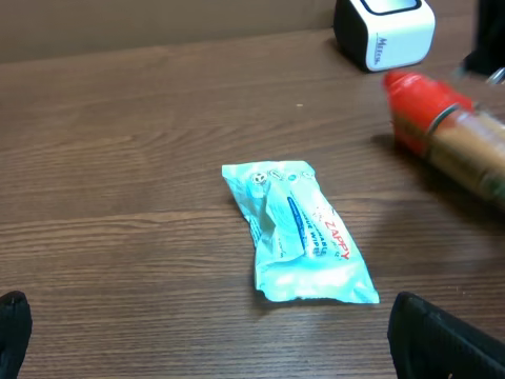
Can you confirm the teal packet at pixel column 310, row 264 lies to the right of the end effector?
yes
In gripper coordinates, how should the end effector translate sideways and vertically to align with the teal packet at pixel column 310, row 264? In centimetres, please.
right 7.4, then down 7.6
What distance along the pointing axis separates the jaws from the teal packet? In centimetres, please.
11.7
